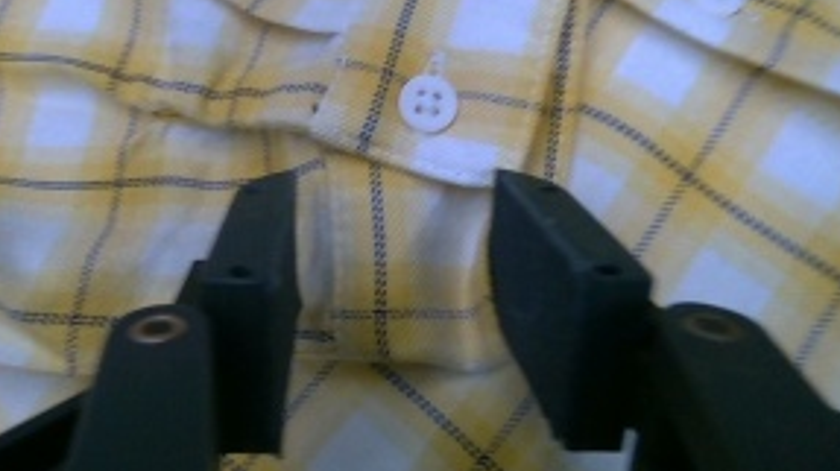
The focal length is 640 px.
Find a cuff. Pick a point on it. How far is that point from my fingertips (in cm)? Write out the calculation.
Where the fingertips would meet: at (382, 229), depth ≈ 11.4 cm
Cuff: at (455, 77), depth ≈ 11.4 cm
Ahead = object depth - fingertip depth = 11.4 - 11.4 = 0.0 cm
Right of the fingertips ≈ 1.3 cm
Down from the fingertips ≈ -2.7 cm
Distance = √(ahead² + right² + down²) = √(0.0² + 1.3² + (-2.7)²) = 3.0 cm
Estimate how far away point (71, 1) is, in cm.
13.6
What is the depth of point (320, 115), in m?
0.114
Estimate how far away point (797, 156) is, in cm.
11.1
